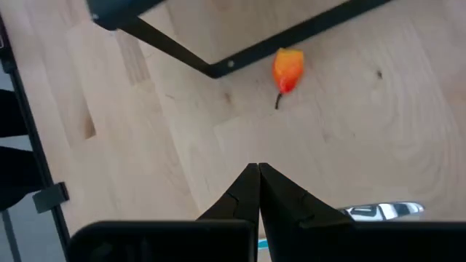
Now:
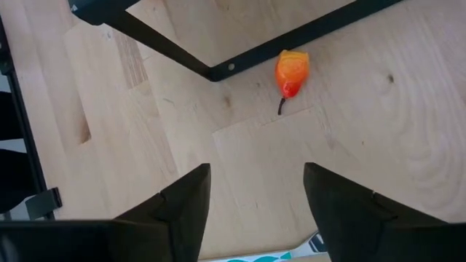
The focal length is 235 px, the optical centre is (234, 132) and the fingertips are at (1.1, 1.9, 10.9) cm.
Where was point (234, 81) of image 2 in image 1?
[234, 78]
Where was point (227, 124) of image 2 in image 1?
[227, 119]
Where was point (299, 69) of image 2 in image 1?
[295, 66]
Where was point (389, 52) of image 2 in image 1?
[378, 48]
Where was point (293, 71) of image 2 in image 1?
[289, 68]
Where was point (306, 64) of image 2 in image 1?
[301, 61]
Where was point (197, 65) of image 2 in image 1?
[198, 62]
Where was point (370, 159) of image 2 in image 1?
[360, 149]
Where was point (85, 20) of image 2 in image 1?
[101, 25]
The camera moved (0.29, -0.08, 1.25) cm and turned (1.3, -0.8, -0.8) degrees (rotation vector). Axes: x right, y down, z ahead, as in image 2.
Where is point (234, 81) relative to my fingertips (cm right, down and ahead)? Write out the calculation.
In image 1: (234, 78)
Lens distortion: small
Corrected for the turn = (234, 78) rotated by (-1.3, 0.8, 0.8) degrees = (238, 84)
Shift in x = 238 - 234 = 4 px, too small to triangulate
Depth by eye ≈ 21.2 cm
Right of the camera = (x - centre x) · depth / focal length = (234 - 234) · 21.2 / 235 = 0.0 cm
Down from the camera = (y - centre y) · depth / focal length = (81 - 132) · 21.2 / 235 = -4.6 cm
From the fingertips = (right, down, depth) - fingertips = (0.0, -4.6, 21.2) - (1.1, 1.9, 10.9) = (-1.1, -6.5, 10.3) cm
Is that point where the fingertips would close? no
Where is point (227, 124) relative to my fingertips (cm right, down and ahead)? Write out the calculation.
In image 1: (227, 119)
Lens distortion: small
Corrected for the turn = (227, 119) rotated by (-1.3, 0.8, 0.8) degrees = (230, 124)
Shift in x = 230 - 227 = 3 px, too small to triangulate
Depth by eye ≈ 21.5 cm
Right of the camera = (x - centre x) · depth / focal length = (227 - 234) · 21.5 / 235 = -0.6 cm
Down from the camera = (y - centre y) · depth / focal length = (124 - 132) · 21.5 / 235 = -0.7 cm
From the fingertips = (right, down, depth) - fingertips = (-0.6, -0.7, 21.5) - (1.1, 1.9, 10.9) = (-1.7, -2.6, 10.6) cm
Is that point where the fingertips would close? no
